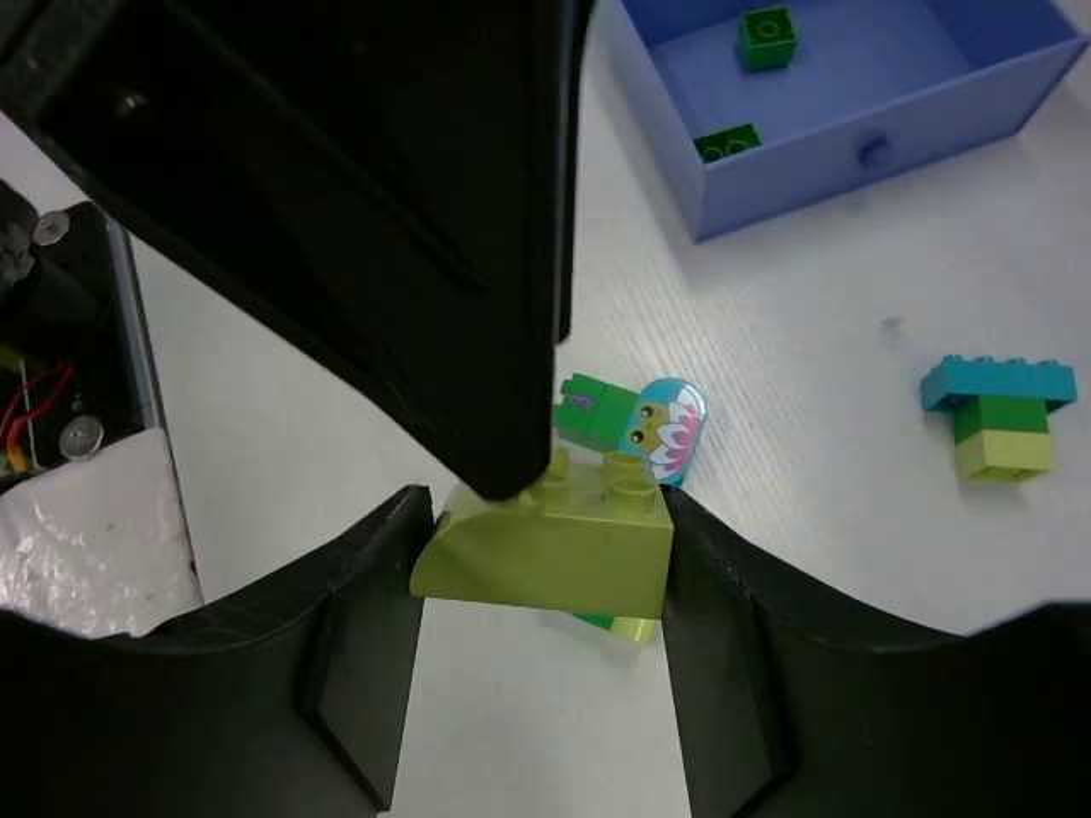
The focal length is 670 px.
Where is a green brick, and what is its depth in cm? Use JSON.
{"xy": [994, 413], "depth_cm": 34.0}
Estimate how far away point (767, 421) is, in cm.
38.5
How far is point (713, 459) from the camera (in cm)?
38.2
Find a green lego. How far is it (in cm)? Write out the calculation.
Pixel: (582, 544)
Endpoints: (536, 608), (552, 457)
Size in pixels = √((552 - 536)² + (608 - 457)²) = 152 px
Real size ≈ 2.8 cm
Depth = focal length · real size / size in pixels = 670 · 2.8 / 152 = 12.3 cm
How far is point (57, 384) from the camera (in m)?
0.445
